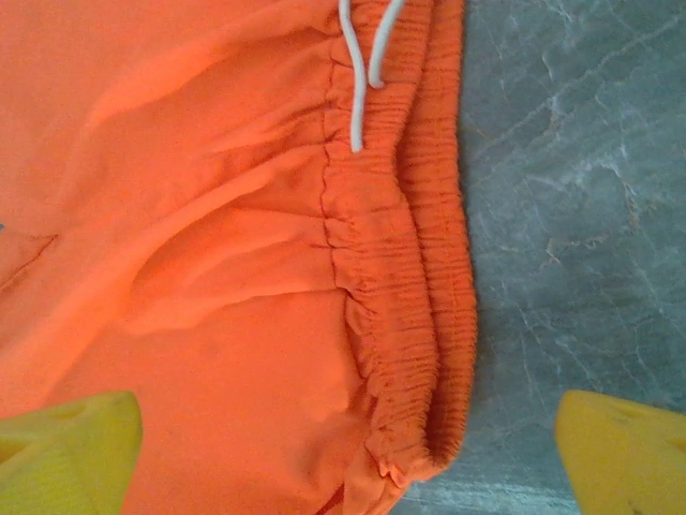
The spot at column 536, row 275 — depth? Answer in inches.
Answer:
6.8 inches.
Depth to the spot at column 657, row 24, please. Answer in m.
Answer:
0.151 metres.
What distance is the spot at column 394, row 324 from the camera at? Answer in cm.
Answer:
17.6 centimetres.
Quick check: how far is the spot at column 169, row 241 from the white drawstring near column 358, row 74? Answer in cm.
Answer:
13.9 centimetres.
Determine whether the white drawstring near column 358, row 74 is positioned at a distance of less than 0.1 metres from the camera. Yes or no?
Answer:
No.
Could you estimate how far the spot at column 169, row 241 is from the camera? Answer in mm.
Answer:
238 millimetres.
